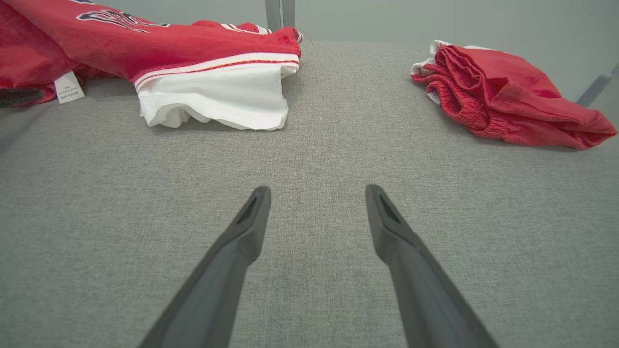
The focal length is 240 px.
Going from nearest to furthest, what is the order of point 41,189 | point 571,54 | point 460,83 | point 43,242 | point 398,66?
1. point 43,242
2. point 41,189
3. point 460,83
4. point 398,66
5. point 571,54

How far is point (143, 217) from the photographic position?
170 millimetres

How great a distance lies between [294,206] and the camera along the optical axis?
0.178 m

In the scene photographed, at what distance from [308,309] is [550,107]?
0.259 metres

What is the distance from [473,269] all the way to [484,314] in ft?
0.089

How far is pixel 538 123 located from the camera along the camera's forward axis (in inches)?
8.15

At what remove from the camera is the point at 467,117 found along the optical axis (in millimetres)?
214

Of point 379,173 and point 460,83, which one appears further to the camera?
point 460,83

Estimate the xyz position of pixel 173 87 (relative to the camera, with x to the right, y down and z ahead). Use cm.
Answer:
(-12.7, -8.0, 22.0)

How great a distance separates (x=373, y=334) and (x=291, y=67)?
230 mm

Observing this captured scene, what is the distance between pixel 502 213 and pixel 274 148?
0.622ft

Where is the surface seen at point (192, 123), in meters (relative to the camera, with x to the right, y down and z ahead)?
(-0.111, -0.047, 0.227)

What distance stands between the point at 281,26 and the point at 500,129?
24.90 inches

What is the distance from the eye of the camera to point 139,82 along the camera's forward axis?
8.83 inches

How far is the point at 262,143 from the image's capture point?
21.4 centimetres

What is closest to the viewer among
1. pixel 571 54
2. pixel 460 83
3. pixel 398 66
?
pixel 460 83

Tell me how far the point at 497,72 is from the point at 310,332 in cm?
28.3

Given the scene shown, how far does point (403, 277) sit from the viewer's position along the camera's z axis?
0.072 metres

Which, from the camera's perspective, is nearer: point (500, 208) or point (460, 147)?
point (500, 208)

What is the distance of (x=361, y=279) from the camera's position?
152 mm

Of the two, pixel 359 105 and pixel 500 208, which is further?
pixel 359 105

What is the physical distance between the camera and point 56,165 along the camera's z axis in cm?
19.5

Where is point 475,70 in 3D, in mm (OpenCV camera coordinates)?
(154, -95, 216)
